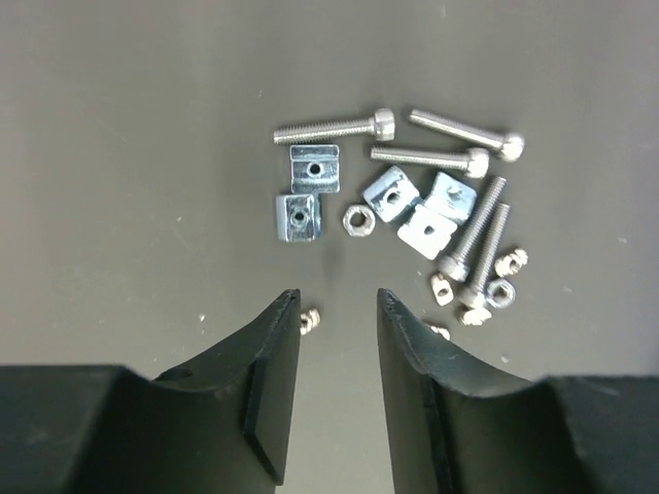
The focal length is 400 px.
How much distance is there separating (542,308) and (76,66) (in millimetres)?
227

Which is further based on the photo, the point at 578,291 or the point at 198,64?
the point at 578,291

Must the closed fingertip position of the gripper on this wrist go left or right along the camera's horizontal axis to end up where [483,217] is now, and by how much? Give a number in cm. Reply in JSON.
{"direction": "right", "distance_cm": 6.4}

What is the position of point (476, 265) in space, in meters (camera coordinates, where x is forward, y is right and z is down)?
(0.185, 0.065, 0.008)

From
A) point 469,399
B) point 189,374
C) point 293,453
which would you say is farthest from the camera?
point 293,453

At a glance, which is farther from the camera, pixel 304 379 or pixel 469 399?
pixel 304 379

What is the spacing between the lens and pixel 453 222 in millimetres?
175

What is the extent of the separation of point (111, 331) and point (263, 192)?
0.303 feet

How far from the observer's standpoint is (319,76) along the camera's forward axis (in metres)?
0.16

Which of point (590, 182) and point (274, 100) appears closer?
point (274, 100)

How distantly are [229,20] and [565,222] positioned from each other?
6.68 inches

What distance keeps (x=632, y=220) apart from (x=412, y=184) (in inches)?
4.33

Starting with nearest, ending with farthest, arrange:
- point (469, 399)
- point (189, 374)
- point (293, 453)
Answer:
point (469, 399) < point (189, 374) < point (293, 453)

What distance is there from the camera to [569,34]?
16.6 centimetres

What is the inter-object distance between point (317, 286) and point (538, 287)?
0.11 m

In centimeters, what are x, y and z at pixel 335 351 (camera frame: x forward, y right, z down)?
(19.0, 0.0, 4.9)

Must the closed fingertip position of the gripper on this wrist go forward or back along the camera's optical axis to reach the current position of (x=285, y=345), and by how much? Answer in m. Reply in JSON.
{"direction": "back", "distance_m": 0.035}

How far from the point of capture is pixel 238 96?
0.523ft

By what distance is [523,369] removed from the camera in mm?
203

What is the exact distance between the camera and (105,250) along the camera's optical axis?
6.65 inches

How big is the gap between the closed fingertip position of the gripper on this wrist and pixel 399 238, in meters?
0.05

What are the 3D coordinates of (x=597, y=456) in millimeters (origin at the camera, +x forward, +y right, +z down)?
(29, 19, 15)

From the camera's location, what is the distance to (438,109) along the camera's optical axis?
168mm

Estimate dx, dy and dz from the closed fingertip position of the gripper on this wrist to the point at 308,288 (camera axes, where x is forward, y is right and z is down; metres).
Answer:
(0.032, -0.013, -0.001)

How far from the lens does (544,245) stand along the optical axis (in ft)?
0.62

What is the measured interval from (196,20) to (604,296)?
222 millimetres

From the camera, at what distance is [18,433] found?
31 mm
